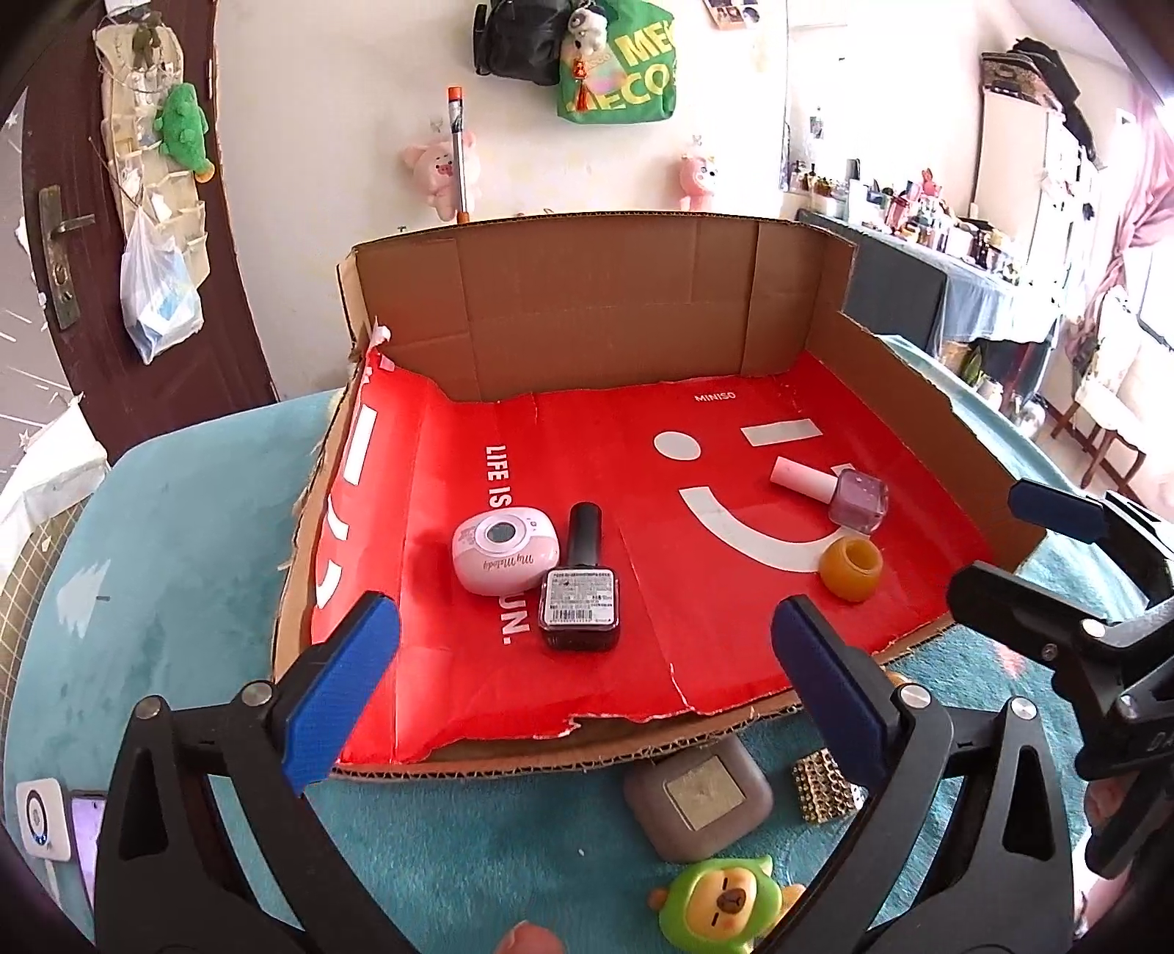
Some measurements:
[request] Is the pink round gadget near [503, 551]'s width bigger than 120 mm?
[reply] No.
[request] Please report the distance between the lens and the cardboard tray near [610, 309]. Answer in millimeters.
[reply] The z-distance from the camera to the cardboard tray near [610, 309] is 309 mm.
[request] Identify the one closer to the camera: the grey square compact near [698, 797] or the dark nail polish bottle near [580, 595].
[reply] Between the grey square compact near [698, 797] and the dark nail polish bottle near [580, 595], the one closer to the camera is the grey square compact.
